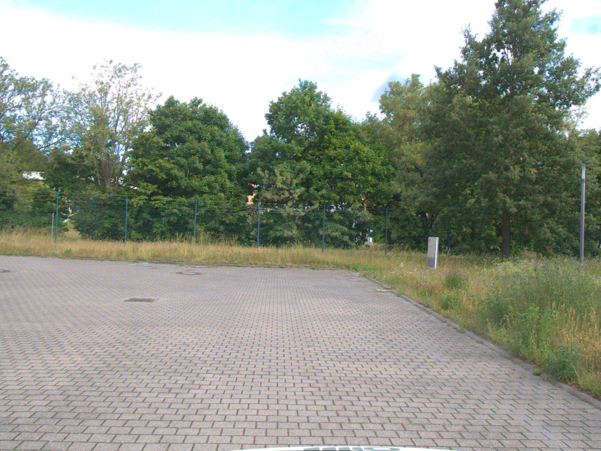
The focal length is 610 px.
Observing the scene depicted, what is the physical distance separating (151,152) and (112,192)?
3.61 metres

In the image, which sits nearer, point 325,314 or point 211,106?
point 325,314

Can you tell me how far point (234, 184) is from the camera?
43443mm

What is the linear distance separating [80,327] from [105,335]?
959 millimetres

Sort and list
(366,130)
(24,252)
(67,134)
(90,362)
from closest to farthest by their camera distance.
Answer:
1. (90,362)
2. (24,252)
3. (67,134)
4. (366,130)

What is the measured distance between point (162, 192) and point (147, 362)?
34196mm

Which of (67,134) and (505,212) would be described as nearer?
(505,212)

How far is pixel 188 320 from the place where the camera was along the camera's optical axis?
402 inches

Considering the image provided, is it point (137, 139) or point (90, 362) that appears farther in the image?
point (137, 139)

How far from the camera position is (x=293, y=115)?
41431mm

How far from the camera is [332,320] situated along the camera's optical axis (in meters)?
10.4

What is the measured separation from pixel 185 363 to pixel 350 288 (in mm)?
9360

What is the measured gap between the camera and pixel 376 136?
4142 cm

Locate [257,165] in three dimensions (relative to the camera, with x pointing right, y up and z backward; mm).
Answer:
(-2911, 3906, -41551)

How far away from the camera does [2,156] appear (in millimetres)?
43157

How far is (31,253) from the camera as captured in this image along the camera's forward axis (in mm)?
22785

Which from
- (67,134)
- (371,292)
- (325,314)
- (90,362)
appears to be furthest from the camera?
(67,134)

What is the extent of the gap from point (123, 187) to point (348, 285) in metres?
31.2

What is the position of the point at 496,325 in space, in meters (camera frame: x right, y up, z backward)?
(2.77, -1.35, -8.53)

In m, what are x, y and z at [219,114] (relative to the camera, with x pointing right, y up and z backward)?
(-5.61, 7.29, -42.01)

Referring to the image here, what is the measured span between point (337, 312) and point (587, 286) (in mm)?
4811

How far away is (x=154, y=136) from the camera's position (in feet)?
138

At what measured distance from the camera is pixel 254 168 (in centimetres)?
4174
